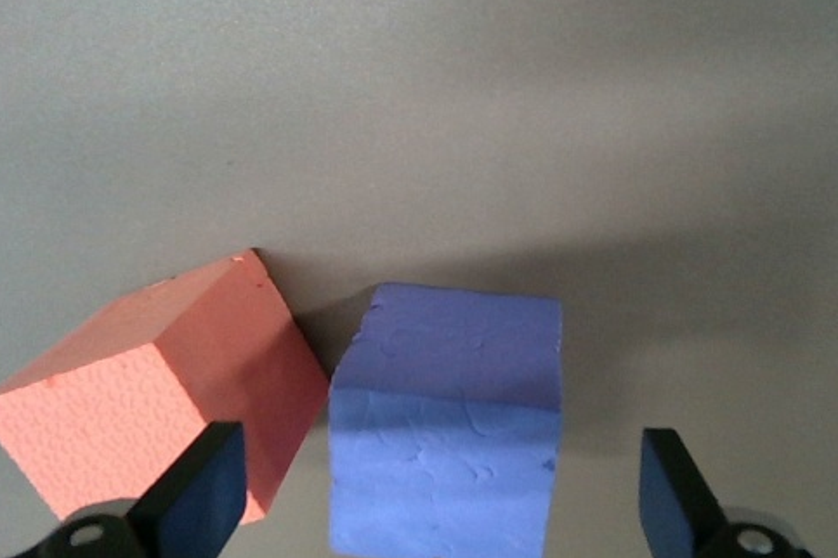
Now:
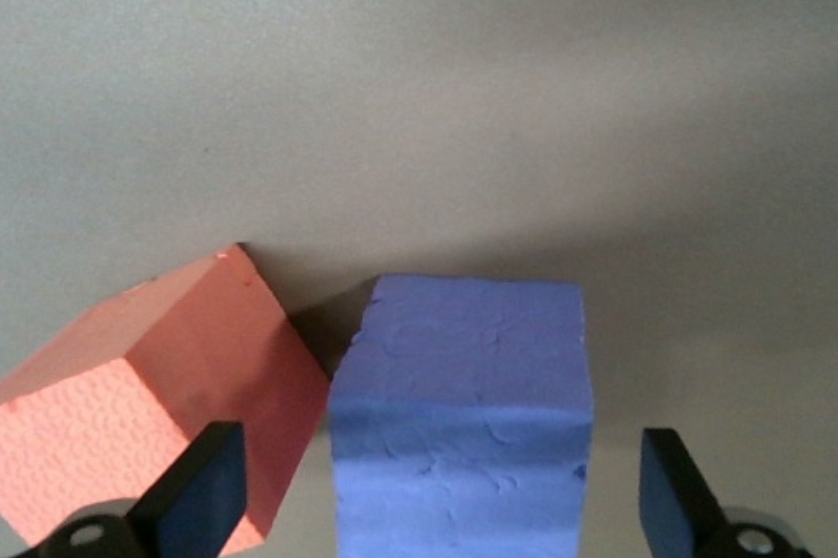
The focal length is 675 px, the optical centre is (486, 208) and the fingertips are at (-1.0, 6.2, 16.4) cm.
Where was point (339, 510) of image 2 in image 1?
[333, 491]
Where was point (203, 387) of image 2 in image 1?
[219, 375]
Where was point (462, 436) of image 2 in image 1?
[446, 428]
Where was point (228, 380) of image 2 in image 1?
[241, 370]
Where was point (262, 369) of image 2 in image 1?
[271, 363]
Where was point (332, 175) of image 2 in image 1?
[341, 192]
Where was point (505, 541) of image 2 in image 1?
[480, 526]
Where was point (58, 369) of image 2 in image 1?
[90, 352]
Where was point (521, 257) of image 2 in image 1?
[507, 272]
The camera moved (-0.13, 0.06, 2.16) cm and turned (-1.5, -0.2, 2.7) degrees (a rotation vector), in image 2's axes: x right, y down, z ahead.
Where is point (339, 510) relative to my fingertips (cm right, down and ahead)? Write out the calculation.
Match in image 1: (333, 491)
Lens distortion: small
Without the rotation = (333, 491) rotated by (1.5, 0.2, -2.7) degrees = (350, 477)
Parallax in y = 477 − 510 = -33 px
Pixels from centre = 477 − 208 = 269 px
Depth = (focal length × move down − pixels from centre × move ahead) / parallax = (675 × 0.06 − 269 × 2.16) / (-33) = (40.5 − 581.04) / (-33) = -540.54 / (-33) = 16.4 cm
Right of the camera = (x − centre x) × depth / focal length = (339 − 486) × 16.4 / 675 = -3.6 cm
Down from the camera = (y − centre y) × depth / focal length = (510 − 208) × 16.4 / 675 = 7.3 cm
From the fingertips = (right, down, depth) − fingertips = (-3.6, 7.3, 16.4) − (-1.0, 6.2, 16.4) = (-2.6, 1.1, 0.0) cm
Would closing now pinch that exact spot? maybe
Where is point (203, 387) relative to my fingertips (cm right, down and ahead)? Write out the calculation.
Match in image 1: (219, 375)
Lens distortion: small
Without the rotation = (219, 375) rotated by (1.5, 0.2, -2.7) degrees = (231, 368)
Parallax in x = 231 − 203 = 28 px
Pixels from centre = 231 − 486 = -255 px
Depth = (focal length × move right − pixels from centre × move ahead) / parallax = (675 × (-0.13) − (-255) × 2.16) / 28 = (-87.75 − (-550.8)) / 28 = 463.05 / 28 = 16.5 cm
Right of the camera = (x − centre x) × depth / focal length = (203 − 486) × 16.5 / 675 = -6.9 cm
Down from the camera = (y − centre y) × depth / focal length = (387 − 208) × 16.5 / 675 = 4.4 cm
From the fingertips = (right, down, depth) − fingertips = (-6.9, 4.4, 16.5) − (-1.0, 6.2, 16.4) = (-5.9, -1.8, 0.1) cm
Would closing now pinch that exact spot? no
